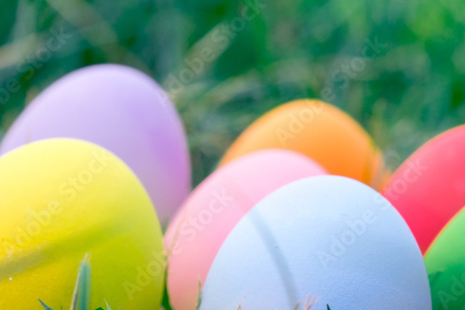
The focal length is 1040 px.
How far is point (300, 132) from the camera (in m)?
0.28
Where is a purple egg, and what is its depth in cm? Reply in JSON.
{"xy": [114, 127], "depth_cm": 26.1}
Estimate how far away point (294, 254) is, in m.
0.21
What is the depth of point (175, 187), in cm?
27.2
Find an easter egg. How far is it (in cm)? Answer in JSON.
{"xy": [44, 248], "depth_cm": 20.6}
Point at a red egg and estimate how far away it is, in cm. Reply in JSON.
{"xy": [457, 173], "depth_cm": 24.5}
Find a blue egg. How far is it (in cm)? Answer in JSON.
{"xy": [310, 282], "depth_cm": 20.4}
